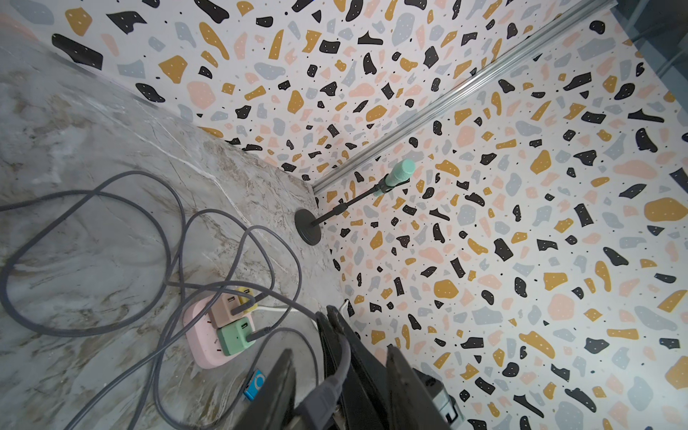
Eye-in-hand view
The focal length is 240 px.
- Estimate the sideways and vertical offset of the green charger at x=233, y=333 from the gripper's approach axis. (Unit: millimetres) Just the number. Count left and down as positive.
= [+154, +201]
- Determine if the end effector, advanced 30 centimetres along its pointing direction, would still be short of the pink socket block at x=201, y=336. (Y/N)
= N
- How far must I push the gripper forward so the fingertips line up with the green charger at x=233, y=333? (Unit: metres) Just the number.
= 0.181
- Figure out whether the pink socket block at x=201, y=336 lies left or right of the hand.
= left
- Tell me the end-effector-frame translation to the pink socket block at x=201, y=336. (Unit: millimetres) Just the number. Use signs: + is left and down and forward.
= [+198, +204, +179]
